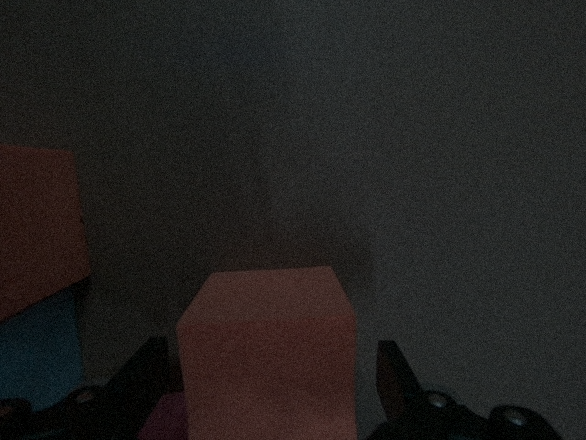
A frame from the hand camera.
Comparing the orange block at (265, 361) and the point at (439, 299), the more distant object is the point at (439, 299).
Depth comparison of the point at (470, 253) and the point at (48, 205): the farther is the point at (470, 253).
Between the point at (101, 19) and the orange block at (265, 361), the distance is 159 millimetres.
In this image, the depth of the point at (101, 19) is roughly 155 millimetres.
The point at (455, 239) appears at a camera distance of 180 millimetres.
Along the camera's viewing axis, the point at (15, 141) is 159 millimetres out.
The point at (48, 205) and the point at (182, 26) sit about 96 millimetres from each other.
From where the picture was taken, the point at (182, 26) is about 158 millimetres away.
